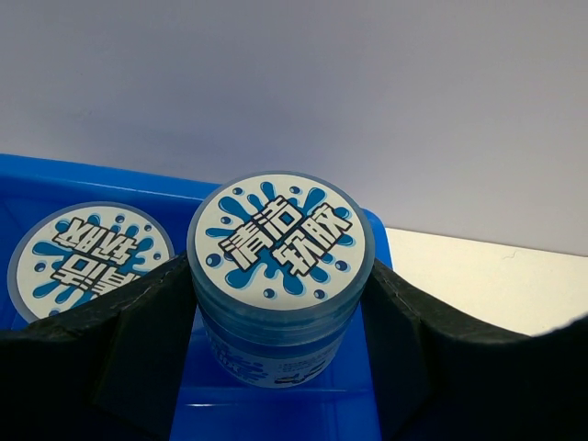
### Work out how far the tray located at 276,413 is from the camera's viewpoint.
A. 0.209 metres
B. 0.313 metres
A. 0.209 metres

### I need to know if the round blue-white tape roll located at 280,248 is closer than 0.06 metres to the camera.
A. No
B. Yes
A. No

